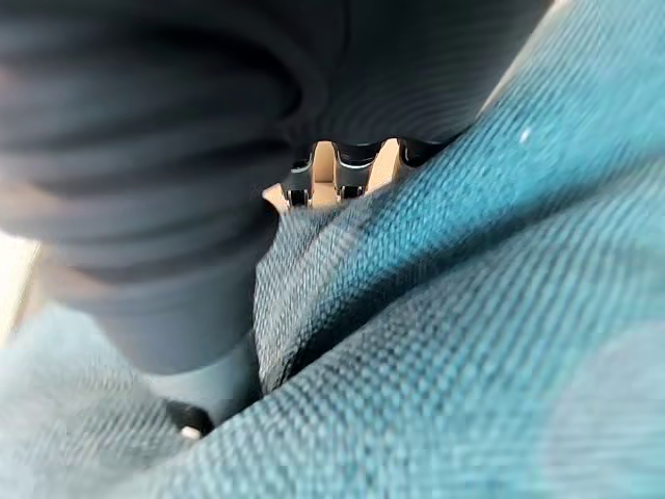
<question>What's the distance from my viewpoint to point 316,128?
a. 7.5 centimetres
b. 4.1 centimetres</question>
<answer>a</answer>
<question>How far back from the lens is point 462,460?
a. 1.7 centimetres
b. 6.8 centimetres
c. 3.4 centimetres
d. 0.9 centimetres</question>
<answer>b</answer>
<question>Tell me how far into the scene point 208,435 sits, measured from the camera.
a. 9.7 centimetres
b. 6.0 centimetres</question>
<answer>a</answer>
